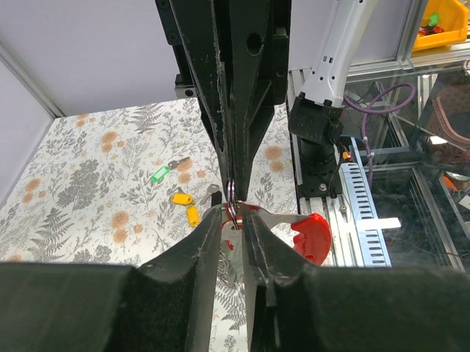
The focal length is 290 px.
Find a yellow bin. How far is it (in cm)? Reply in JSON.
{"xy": [454, 17], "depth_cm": 70.7}
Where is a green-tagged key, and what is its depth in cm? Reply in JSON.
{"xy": [164, 170], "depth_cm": 65.5}
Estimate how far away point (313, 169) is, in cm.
56.3
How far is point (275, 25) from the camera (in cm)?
16.7
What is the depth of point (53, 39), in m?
0.731
